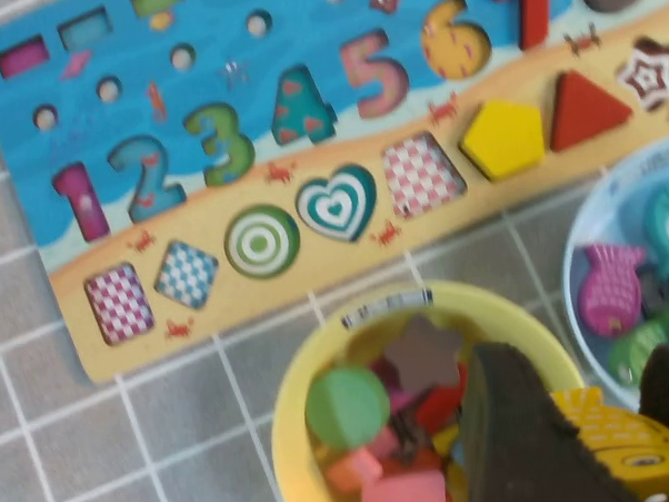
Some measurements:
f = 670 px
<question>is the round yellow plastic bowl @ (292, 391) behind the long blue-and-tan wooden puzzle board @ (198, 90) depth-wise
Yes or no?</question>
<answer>No.</answer>
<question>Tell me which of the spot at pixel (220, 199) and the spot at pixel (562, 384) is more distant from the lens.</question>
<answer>The spot at pixel (220, 199).</answer>
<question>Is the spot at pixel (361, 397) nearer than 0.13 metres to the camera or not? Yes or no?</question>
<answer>No.</answer>
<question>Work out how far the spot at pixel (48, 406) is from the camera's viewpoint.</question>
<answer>0.318 metres.</answer>
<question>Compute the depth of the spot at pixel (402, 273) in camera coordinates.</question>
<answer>0.315 metres.</answer>
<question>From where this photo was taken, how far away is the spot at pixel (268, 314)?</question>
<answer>0.317 metres.</answer>
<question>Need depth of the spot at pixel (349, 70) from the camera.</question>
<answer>0.332 metres.</answer>
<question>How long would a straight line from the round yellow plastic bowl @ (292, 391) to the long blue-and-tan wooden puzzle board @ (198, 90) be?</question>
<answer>0.158 metres.</answer>
